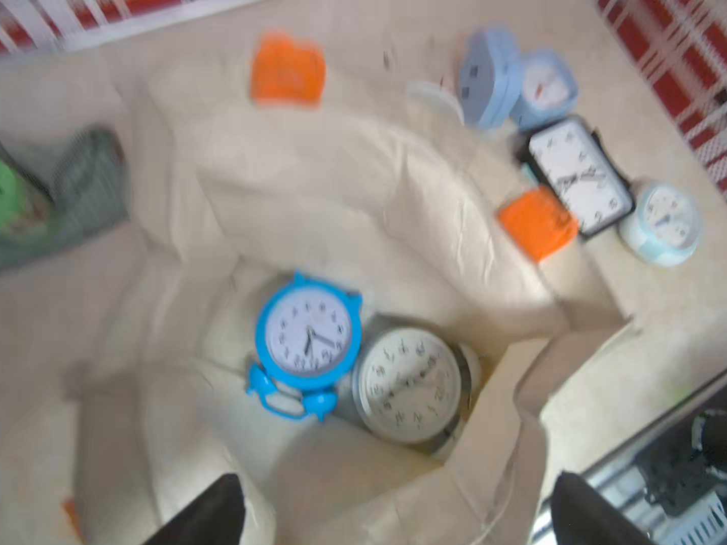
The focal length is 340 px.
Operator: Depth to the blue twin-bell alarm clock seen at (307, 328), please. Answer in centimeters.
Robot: about 35.6 cm
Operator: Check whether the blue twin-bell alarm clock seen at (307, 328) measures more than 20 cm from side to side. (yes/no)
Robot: no
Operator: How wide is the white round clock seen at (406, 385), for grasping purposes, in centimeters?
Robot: about 10.9 cm
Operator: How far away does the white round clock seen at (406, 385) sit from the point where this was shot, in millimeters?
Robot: about 346 mm
